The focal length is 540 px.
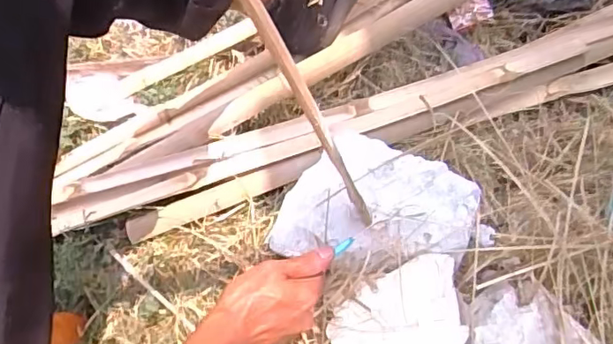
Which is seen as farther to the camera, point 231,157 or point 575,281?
point 231,157

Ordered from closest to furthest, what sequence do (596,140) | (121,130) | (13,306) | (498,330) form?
(13,306)
(498,330)
(596,140)
(121,130)

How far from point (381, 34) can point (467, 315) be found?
1.075 ft

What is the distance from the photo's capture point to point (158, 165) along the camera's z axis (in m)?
0.656

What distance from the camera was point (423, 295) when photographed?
0.517 metres

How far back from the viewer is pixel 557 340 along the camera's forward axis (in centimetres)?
52.3

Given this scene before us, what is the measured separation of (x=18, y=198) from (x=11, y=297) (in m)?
0.058

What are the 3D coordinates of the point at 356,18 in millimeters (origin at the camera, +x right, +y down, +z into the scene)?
(63, -194, 676)

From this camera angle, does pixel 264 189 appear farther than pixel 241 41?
No

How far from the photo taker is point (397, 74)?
0.665m

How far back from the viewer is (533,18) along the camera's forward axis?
0.691 metres

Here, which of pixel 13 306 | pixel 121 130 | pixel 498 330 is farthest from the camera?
pixel 121 130

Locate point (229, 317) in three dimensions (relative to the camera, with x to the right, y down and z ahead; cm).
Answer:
(-6.3, 11.9, 43.7)

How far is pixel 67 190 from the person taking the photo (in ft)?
2.127

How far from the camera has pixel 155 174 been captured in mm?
653

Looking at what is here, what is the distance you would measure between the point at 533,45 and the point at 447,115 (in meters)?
0.151

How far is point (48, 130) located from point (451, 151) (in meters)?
0.440

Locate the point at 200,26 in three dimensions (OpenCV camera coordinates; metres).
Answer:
(-0.086, -0.118, 0.435)

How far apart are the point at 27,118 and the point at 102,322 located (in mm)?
357

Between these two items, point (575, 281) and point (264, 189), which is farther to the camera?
point (264, 189)

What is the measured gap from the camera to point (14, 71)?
288 millimetres

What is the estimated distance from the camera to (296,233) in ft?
1.857

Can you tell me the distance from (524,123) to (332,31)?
25.9cm
